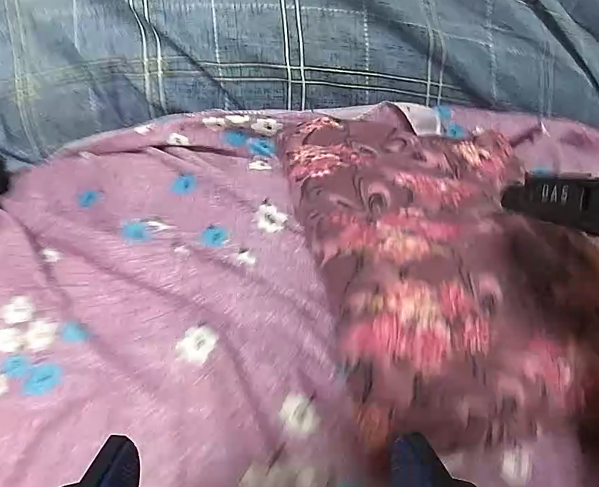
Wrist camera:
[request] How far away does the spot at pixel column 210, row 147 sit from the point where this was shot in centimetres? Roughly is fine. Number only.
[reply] 39
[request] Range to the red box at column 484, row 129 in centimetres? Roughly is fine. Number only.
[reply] Red box not visible.
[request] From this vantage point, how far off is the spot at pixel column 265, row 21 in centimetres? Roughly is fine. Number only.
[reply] 39
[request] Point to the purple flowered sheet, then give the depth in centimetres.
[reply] column 131, row 293, 26 cm
